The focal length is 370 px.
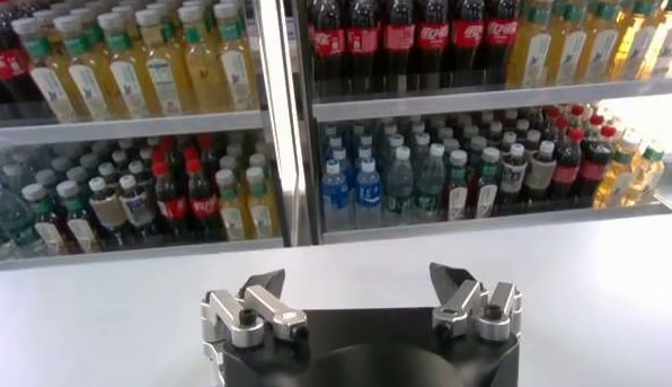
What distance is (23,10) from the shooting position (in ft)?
2.473

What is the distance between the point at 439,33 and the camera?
29.22 inches

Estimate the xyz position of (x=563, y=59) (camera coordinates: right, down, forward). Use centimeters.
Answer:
(48.5, -28.7, 77.7)

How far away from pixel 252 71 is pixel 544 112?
0.778 metres

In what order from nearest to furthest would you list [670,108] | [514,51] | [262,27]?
[262,27]
[514,51]
[670,108]

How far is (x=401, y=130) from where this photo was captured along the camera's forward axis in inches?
39.38

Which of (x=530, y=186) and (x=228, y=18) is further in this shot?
(x=530, y=186)

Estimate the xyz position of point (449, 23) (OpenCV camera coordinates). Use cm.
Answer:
(23.2, -34.8, 75.6)

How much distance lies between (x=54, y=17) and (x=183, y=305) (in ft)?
2.563

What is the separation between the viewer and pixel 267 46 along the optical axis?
2.047ft

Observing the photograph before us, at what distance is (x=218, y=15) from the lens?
28.20 inches

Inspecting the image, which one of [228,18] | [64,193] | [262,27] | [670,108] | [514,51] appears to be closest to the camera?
[262,27]

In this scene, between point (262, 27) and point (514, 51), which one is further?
point (514, 51)

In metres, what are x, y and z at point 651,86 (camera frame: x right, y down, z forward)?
(0.702, -0.239, 0.802)

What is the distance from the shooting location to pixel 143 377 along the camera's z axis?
0.762 ft

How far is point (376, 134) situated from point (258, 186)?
0.345 meters

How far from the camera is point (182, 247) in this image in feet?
3.083

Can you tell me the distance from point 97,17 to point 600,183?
3.931ft

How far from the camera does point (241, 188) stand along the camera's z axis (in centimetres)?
91.2

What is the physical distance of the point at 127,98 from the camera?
779 millimetres

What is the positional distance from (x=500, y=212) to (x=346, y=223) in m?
0.391

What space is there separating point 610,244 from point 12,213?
1137 millimetres
